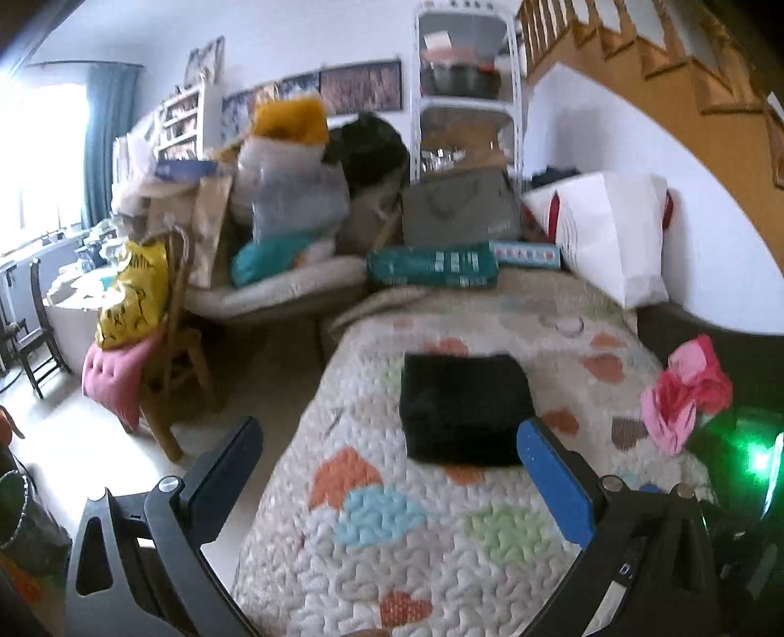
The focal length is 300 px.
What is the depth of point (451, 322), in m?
0.661
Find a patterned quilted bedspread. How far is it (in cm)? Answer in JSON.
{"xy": [363, 536], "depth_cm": 25.2}
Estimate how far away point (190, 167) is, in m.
0.701
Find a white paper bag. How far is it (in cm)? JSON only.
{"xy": [602, 220], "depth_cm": 55.4}
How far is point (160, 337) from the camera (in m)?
0.637
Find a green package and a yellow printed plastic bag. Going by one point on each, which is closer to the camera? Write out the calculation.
Green package: pixel (461, 266), depth ~ 72.4 cm
Yellow printed plastic bag: pixel (134, 302), depth ~ 59.9 cm
Compare the depths: 59.9 < 72.4
Answer: yellow printed plastic bag
